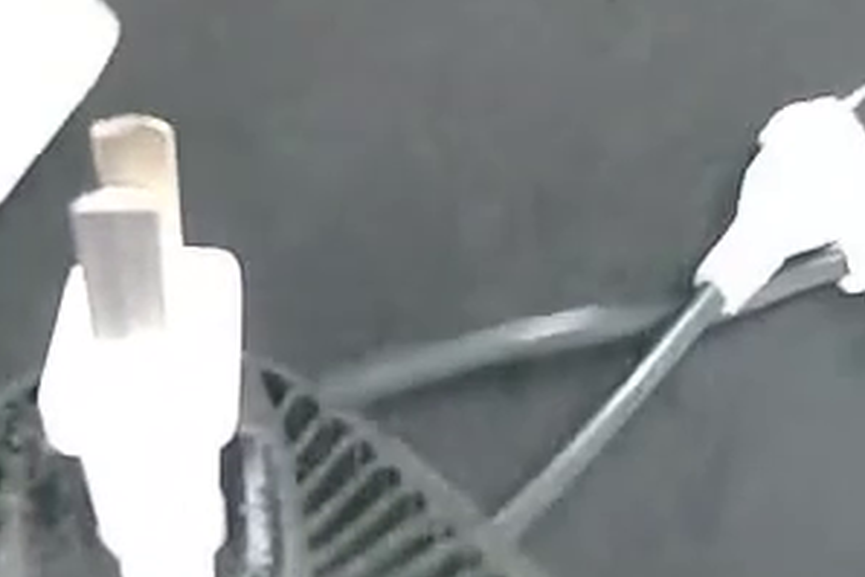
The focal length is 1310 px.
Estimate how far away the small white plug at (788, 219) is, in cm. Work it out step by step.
True span ≈ 4.1 cm
Edges: (753, 298), (845, 97)
Apparent span = √((845 - 753)² + (298 - 97)²) = 221 px
Depth = focal length × true span / apparent span = 1310 × 4.1 / 221 = 24.3 cm
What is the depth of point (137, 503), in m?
0.113
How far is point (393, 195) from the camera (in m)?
0.217
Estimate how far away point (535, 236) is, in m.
0.224
